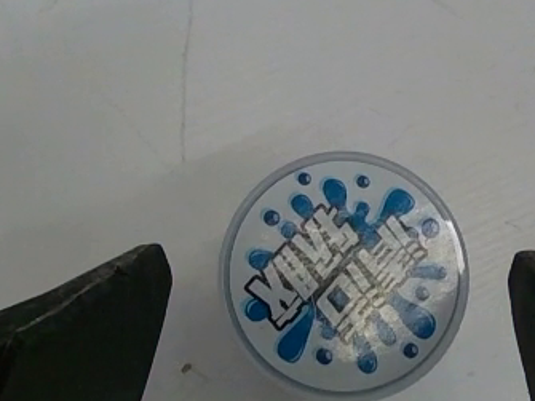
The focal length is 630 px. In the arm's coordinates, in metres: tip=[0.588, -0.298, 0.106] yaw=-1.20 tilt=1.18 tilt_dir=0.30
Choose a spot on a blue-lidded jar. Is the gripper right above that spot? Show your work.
Blue-lidded jar: pixel (347, 278)
Going straight down, the gripper lands at: (332, 268)
Error right in the image ≈ 0.004 m
Error up in the image ≈ -0.003 m
Image right, in the arm's axes = (cos(yaw), sin(yaw)) = (cos(-1.20), sin(-1.20)) = (0.362, -0.932)
Image up, in the arm's axes = (-sin(yaw), cos(yaw)) = (0.932, 0.362)
Move = error right · image right + error up · image up = 0.004 · (0.362, -0.932) + (-0.003) · (0.932, 0.362) = (-0.001, -0.005) m
New position = tip + move = (0.588, -0.298) + (-0.001, -0.005) = (0.587, -0.303) m
Length of the move = √((-0.001)² + (-0.005)²) = 0.005 m
Lined up (within 0.02 m)? 0.005 < 0.02, so yes
